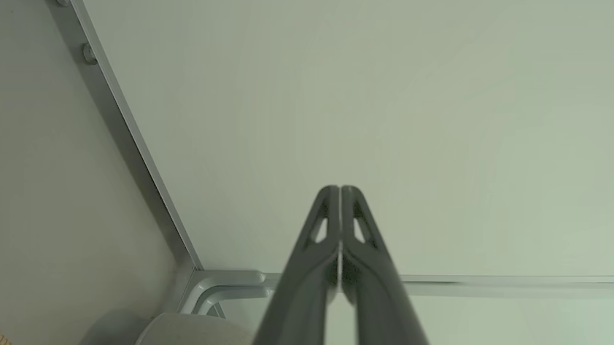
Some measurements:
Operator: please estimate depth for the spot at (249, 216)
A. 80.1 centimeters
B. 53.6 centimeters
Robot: A
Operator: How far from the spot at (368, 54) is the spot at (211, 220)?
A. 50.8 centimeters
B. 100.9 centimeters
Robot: A
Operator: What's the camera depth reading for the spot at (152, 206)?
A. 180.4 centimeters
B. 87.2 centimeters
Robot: B
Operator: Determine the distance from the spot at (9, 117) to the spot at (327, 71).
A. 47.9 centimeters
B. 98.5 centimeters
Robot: A
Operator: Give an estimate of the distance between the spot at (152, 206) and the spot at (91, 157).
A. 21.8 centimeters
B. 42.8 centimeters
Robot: A
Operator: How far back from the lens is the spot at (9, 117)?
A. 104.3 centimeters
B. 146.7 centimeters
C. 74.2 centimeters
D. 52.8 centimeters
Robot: D
